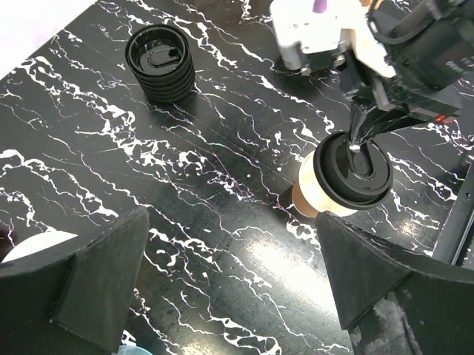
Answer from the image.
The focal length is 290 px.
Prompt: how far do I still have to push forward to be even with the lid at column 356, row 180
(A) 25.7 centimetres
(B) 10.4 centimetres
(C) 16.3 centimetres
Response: (B)

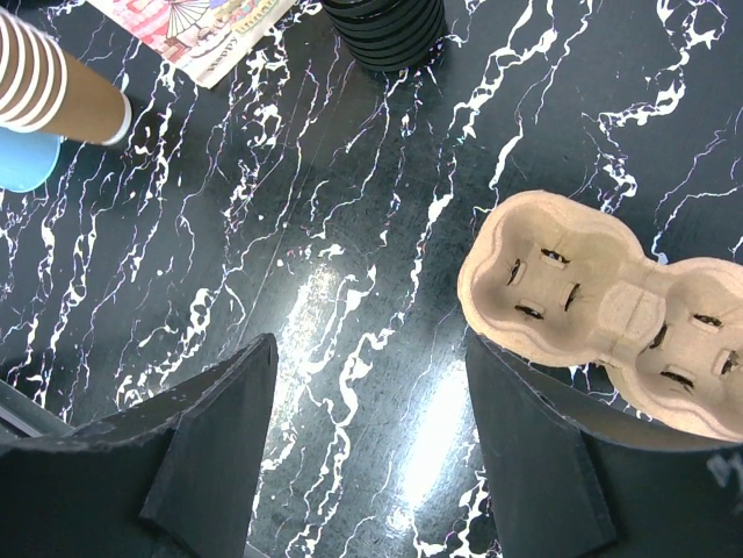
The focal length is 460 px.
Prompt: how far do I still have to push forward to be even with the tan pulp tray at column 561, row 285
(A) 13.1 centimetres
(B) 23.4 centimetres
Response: (A)

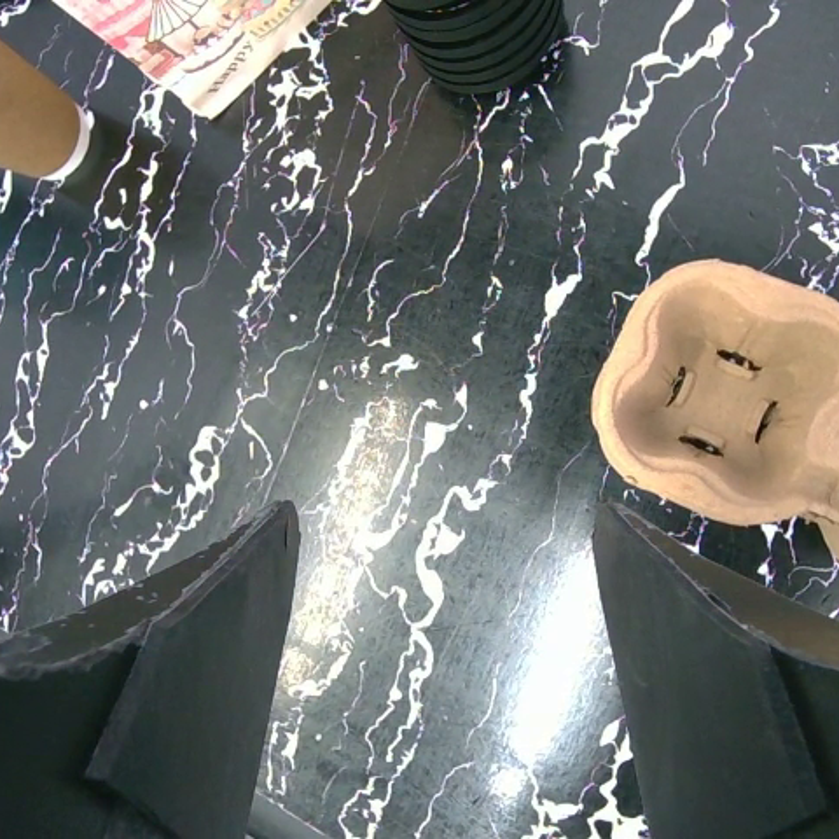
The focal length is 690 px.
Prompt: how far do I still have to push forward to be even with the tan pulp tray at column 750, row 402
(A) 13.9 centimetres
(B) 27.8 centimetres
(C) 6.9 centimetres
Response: (A)

